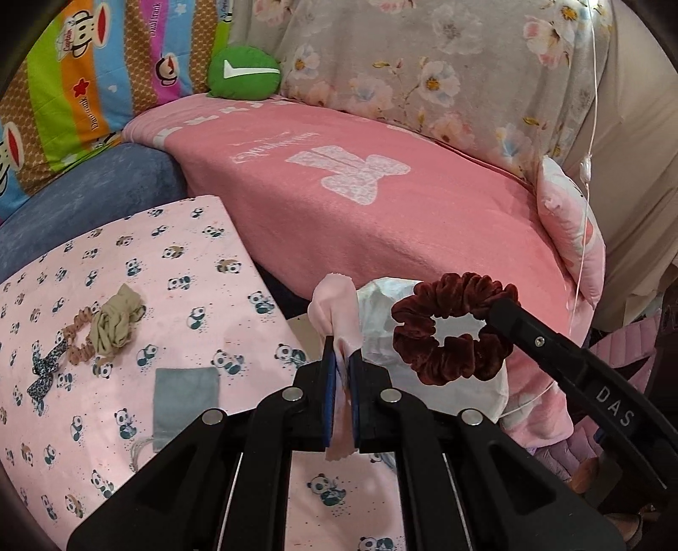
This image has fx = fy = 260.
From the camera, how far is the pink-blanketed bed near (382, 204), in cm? The depth is 44.6 cm.
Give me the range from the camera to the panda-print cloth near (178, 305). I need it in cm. The panda-print cloth near (178, 305) sits about 27.5 cm away.
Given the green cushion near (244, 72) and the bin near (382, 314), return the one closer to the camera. The bin is in front.
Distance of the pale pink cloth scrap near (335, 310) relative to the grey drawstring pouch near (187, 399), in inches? Around 7.8 in.
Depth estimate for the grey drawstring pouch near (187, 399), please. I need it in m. Somewhere near 0.205 m.
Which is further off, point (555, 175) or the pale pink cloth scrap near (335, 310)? That would be point (555, 175).
